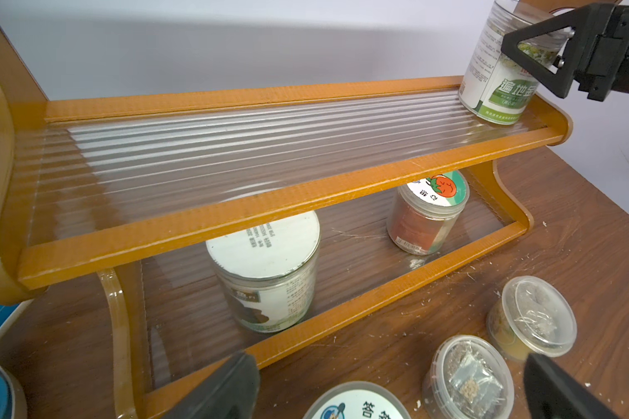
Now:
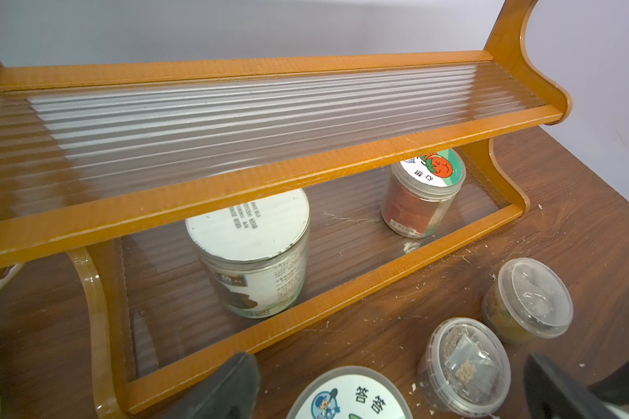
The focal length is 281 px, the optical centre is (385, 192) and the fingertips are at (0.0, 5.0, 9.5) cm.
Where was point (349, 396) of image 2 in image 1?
[356, 411]
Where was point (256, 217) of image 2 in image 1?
[270, 236]
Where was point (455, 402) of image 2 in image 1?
out of view
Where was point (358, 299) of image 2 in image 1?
[365, 315]
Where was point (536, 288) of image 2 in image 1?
[540, 307]
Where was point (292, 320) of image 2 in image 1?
[301, 334]
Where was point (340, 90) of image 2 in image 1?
[349, 116]
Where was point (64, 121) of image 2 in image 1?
[100, 149]
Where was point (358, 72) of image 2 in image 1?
[366, 98]
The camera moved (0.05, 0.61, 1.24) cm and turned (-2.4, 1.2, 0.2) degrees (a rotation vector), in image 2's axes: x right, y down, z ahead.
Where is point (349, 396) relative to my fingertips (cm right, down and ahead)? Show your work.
Match in image 1: (356, 411)
Lens distortion: small
Without the rotation = (356, 411) rotated by (2.4, -1.2, -0.2) degrees = (352, 393)
Shift in x = 352 - 349 = 3 px, too small to triangulate
Depth ≈ 17.9 cm
Right of the camera ≈ -2.3 cm
Down from the camera ≈ 12.2 cm
Offset = (right, down, depth) - fingertips = (-2.3, 12.2, 17.9) - (0.0, 5.0, 9.5) = (-2.3, 7.2, 8.4) cm
Between the fingers? no
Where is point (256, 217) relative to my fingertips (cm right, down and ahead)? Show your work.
Match in image 1: (270, 236)
Lens distortion: small
Without the rotation = (270, 236) rotated by (2.4, -1.2, -0.2) degrees = (264, 225)
Shift in x = 264 - 256 = 8 px, too small to triangulate
Depth ≈ 20.3 cm
Right of the camera = (x - centre x) × depth / focal length = (256 - 385) × 20.3 / 281 = -9.3 cm
Down from the camera = (y - centre y) × depth / focal length = (217 - 192) × 20.3 / 281 = 1.8 cm
Offset = (right, down, depth) - fingertips = (-9.3, 1.8, 20.3) - (0.0, 5.0, 9.5) = (-9.3, -3.2, 10.8) cm
Between the fingers? no
